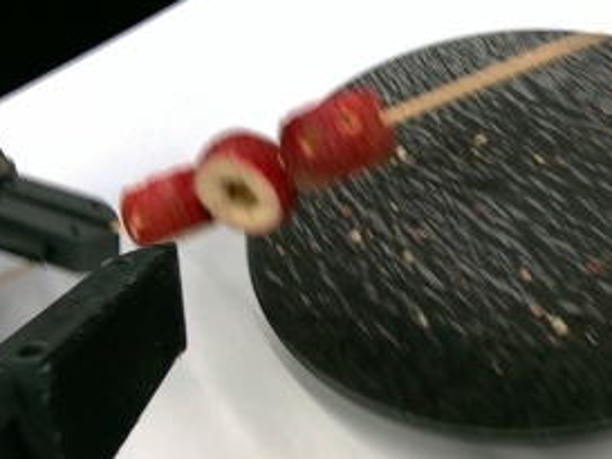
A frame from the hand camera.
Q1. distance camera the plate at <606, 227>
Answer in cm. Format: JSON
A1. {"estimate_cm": 17}

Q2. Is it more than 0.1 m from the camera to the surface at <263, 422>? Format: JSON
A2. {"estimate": true}

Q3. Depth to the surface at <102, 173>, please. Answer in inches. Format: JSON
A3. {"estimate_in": 13}

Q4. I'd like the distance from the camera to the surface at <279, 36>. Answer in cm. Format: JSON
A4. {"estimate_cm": 37}

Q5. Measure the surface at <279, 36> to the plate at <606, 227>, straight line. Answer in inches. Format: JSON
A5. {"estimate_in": 11}

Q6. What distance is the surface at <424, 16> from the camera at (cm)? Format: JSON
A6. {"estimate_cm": 32}

